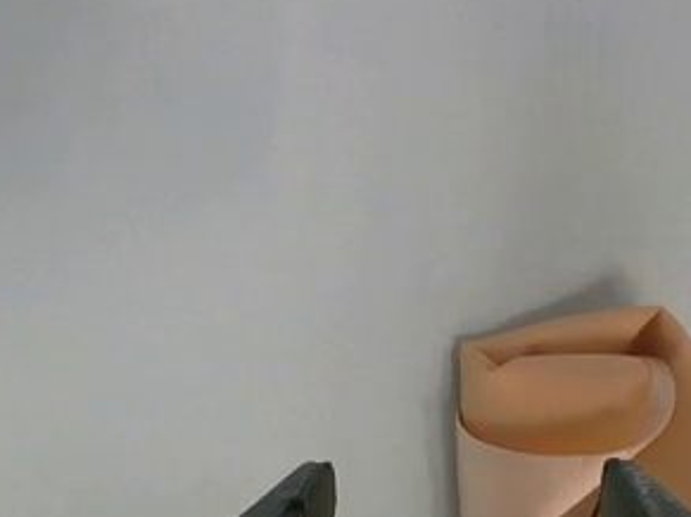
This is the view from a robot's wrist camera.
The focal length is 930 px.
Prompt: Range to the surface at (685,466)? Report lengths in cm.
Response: 27.6

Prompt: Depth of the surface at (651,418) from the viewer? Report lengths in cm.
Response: 26.8

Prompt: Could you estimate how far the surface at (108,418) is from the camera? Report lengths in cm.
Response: 23.3

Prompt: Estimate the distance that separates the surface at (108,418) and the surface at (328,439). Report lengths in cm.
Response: 6.5

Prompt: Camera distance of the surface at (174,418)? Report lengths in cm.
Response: 24.2

